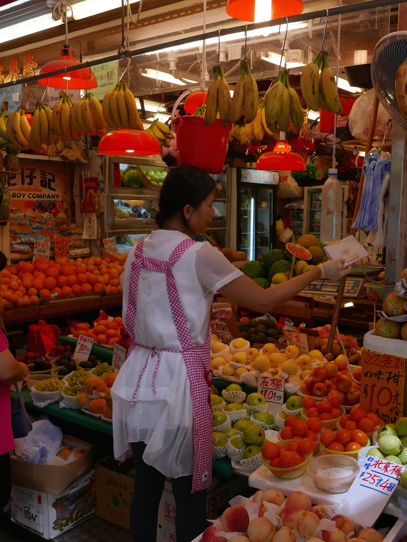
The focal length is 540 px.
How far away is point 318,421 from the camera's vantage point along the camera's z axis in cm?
259

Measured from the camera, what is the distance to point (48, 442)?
3.48 metres

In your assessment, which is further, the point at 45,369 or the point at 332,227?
the point at 45,369

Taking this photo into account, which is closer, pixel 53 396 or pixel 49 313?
pixel 53 396

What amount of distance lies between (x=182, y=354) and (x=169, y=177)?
819mm

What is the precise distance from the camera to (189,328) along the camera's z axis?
2453mm

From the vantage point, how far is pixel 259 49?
13.4 feet

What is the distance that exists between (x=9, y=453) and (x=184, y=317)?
5.69 feet

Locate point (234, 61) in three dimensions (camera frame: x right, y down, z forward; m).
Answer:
(0.25, -1.65, 4.33)

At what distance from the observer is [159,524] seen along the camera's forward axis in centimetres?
312

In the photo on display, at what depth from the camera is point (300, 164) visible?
14.4 ft

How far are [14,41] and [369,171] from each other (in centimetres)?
488

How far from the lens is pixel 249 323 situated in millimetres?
4759

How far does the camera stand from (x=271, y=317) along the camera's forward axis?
484cm

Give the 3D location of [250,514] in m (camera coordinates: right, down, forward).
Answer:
(0.19, 0.96, 2.08)

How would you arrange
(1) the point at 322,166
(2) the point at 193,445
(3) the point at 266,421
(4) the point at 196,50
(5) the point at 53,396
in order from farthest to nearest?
(1) the point at 322,166, (4) the point at 196,50, (5) the point at 53,396, (3) the point at 266,421, (2) the point at 193,445

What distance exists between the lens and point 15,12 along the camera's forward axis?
4660mm

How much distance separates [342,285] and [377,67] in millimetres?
1146

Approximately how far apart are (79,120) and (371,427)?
2795mm

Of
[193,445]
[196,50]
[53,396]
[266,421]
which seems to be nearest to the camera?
[193,445]

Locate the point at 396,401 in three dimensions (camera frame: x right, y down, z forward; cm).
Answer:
(100, 68, 273)

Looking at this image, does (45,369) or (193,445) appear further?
(45,369)

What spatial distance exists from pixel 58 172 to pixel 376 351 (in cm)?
658
